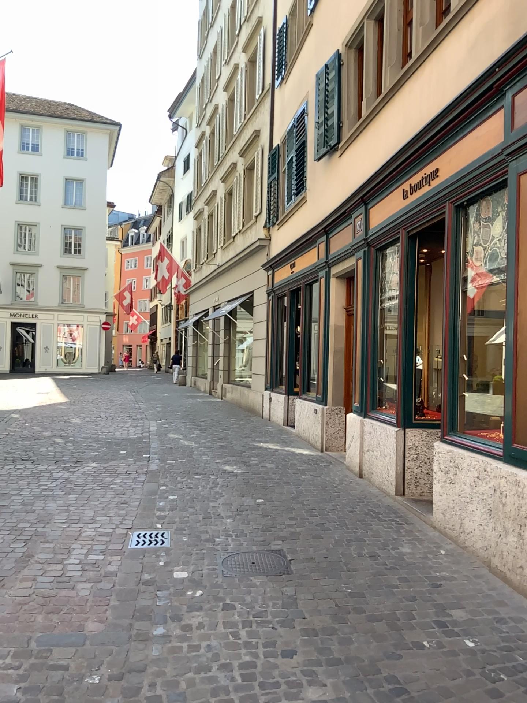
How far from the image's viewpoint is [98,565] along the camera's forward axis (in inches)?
159

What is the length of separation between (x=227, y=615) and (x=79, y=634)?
0.82m

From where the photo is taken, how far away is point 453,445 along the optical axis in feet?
15.5

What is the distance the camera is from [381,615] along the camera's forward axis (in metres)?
3.40

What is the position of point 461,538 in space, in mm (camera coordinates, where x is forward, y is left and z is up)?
(4562, -1534, -1473)

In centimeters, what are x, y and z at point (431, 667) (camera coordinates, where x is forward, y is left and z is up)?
(286, -81, -156)

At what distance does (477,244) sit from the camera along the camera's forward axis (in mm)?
4785

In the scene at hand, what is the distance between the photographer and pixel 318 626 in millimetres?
3260

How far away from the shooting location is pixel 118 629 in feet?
10.5

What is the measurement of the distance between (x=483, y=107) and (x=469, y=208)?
78cm

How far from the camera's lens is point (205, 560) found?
13.9 feet

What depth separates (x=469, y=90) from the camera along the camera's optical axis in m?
4.48

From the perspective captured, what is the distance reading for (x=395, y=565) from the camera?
4.16 metres

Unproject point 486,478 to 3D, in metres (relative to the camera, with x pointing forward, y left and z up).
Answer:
(4.26, -1.61, -0.93)
